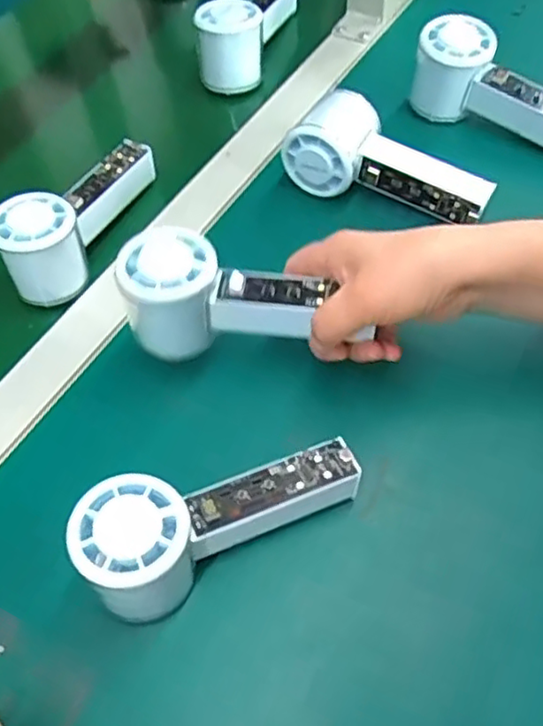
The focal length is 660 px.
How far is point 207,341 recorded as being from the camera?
1.315 feet

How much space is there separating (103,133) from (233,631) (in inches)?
34.06

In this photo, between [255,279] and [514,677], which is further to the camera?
[255,279]

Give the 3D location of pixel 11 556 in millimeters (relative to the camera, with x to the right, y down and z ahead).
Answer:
(-149, 111, 370)

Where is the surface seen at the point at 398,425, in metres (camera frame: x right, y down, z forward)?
(0.077, 0.038, 0.402)

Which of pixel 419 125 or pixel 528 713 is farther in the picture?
pixel 419 125

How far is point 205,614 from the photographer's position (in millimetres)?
335

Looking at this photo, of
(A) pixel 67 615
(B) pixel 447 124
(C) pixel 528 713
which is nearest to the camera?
(C) pixel 528 713

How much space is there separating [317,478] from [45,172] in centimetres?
85.5

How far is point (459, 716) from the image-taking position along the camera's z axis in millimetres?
312

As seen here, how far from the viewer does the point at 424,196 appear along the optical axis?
478 mm

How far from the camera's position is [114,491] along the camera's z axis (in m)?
0.323

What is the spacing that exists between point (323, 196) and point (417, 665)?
0.332 metres

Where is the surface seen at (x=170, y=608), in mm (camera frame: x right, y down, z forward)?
(-53, 129, 339)

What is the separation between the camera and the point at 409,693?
1.041 ft

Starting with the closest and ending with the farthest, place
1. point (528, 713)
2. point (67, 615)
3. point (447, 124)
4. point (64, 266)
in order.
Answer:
point (528, 713), point (67, 615), point (64, 266), point (447, 124)

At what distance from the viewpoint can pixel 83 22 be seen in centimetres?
87.8

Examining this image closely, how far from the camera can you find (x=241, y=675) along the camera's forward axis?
0.323 meters

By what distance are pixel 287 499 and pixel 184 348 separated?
118mm

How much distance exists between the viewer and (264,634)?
0.329 metres

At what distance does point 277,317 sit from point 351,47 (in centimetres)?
35.9
